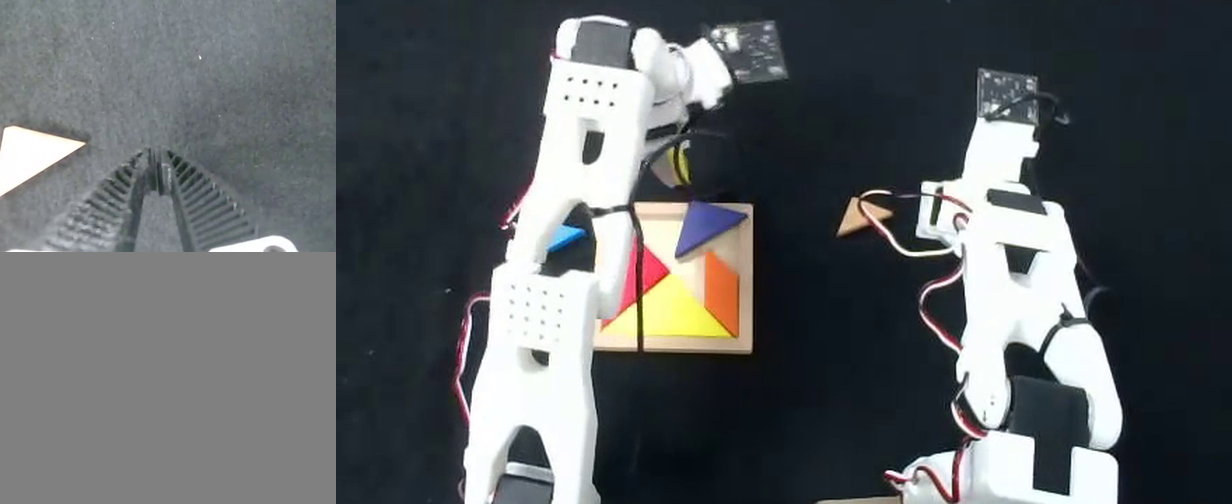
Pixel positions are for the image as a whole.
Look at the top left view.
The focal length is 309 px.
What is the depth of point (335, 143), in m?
0.143
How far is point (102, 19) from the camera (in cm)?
14.4
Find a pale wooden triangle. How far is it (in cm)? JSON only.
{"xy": [30, 155], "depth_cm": 13.9}
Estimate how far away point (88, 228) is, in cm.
8.7
